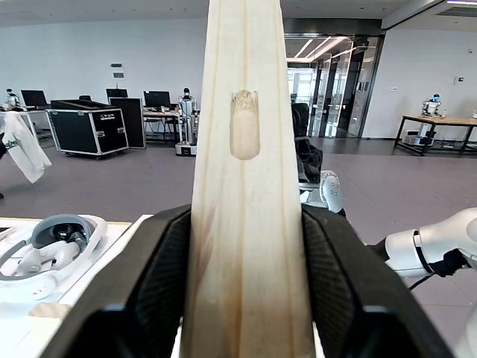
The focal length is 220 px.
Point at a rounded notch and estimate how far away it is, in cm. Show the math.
Position in the image: (244, 135)
Endpoints: (229, 124), (258, 124)
Size in pixels = 258 - 229 = 29 px
Real size: about 1.2 cm
Depth = focal length * real size / size in pixels = 220 * 1.2 / 29 = 9.1 cm
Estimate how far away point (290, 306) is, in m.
0.07
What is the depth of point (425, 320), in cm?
4.4
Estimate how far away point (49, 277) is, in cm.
50.2
